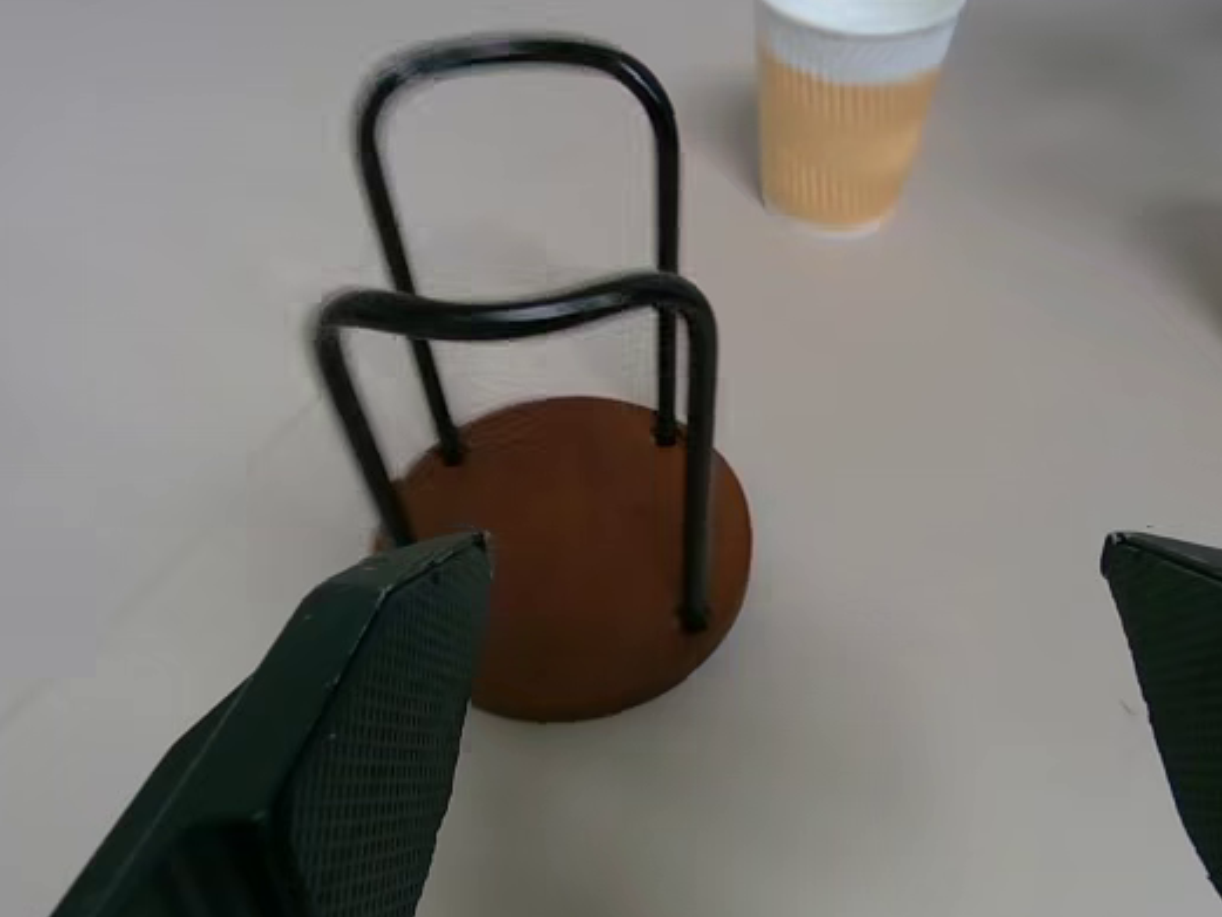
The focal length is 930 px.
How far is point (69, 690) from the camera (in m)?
0.240
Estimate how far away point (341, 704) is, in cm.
6.6
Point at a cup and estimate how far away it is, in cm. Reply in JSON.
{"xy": [833, 55], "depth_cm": 29.8}
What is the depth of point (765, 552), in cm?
26.2
